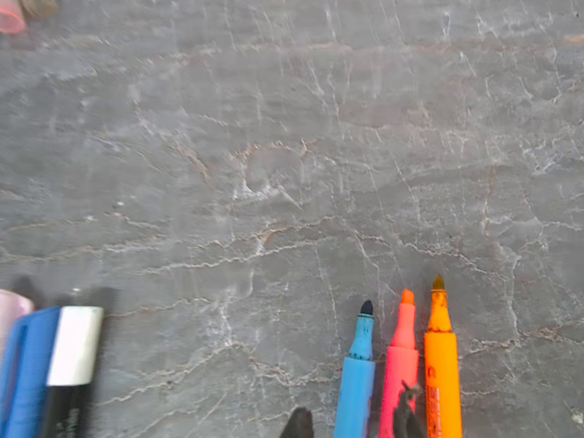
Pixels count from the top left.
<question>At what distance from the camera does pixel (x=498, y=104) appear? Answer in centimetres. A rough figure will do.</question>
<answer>21 cm</answer>
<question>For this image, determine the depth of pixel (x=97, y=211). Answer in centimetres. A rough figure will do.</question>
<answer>21 cm</answer>
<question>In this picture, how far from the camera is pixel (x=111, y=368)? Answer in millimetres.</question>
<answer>179 mm</answer>
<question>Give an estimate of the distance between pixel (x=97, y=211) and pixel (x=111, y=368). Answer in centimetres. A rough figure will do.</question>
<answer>8 cm</answer>
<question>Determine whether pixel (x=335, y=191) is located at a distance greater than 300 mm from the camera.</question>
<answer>no</answer>
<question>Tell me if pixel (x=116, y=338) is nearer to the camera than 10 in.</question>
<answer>yes</answer>
